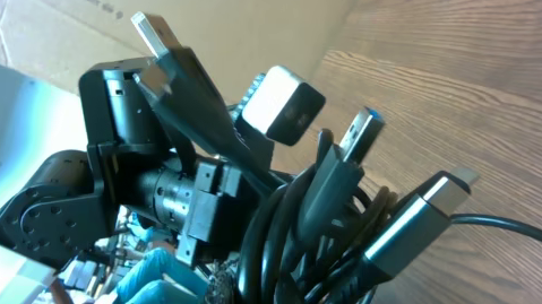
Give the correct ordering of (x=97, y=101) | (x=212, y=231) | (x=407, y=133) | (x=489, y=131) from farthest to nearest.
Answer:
(x=407, y=133) → (x=489, y=131) → (x=97, y=101) → (x=212, y=231)

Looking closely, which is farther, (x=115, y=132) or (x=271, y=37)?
(x=271, y=37)

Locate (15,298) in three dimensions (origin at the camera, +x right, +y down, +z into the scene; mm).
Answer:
(-192, 110, 270)

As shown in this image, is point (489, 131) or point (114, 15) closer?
point (489, 131)

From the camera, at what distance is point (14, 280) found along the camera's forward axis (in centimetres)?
26.3

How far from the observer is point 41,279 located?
0.875 ft

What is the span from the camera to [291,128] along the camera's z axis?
0.239 meters

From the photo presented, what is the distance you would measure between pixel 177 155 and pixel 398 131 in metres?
0.383

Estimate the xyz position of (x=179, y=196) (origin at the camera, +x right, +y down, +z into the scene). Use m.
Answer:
(-0.062, 0.030, 0.247)

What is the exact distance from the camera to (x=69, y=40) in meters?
0.734

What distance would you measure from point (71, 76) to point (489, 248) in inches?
31.05

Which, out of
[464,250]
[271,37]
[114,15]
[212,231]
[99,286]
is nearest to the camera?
[212,231]

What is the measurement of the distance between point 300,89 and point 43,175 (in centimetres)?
19.4

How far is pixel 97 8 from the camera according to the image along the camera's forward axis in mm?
728

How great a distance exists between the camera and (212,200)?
0.674 feet

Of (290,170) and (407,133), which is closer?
(407,133)

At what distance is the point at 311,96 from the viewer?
23.4 centimetres

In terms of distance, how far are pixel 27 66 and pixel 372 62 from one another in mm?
684

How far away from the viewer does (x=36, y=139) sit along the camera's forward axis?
3107mm

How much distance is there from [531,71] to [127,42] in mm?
701

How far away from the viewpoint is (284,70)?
0.734 feet

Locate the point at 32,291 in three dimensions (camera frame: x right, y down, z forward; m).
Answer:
(-0.179, 0.104, 0.270)

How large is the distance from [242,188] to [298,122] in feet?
0.206
